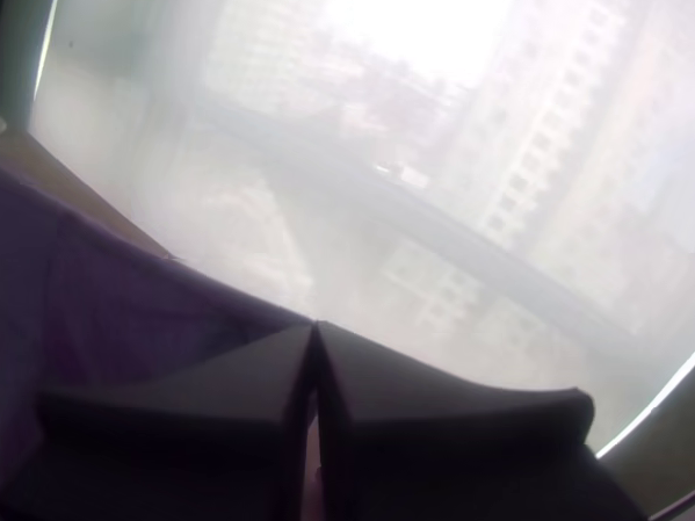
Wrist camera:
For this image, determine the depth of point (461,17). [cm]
53.8 cm
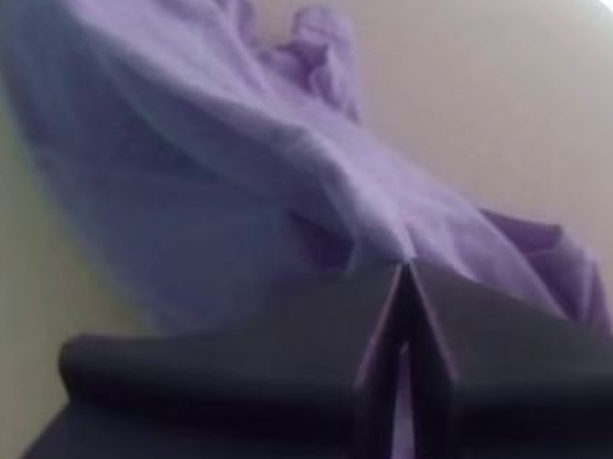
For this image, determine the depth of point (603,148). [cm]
27.6 cm
